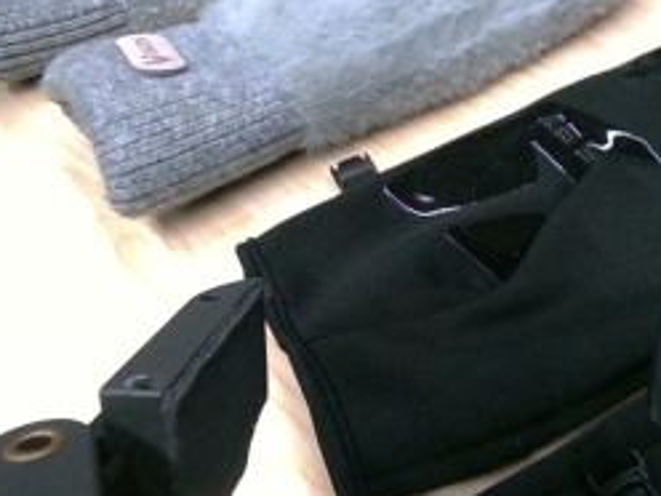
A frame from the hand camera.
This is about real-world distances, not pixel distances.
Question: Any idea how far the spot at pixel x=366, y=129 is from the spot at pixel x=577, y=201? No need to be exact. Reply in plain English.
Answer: Looks like 77mm.

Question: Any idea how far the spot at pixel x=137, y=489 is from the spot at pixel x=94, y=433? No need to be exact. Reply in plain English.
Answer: Looks like 8mm.

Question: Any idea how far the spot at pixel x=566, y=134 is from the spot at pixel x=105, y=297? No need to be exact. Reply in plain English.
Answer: Looks like 149mm.

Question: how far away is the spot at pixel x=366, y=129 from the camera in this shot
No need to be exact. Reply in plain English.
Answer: Around 200mm.

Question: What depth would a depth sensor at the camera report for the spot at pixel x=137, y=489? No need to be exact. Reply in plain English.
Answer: About 67mm from the camera.

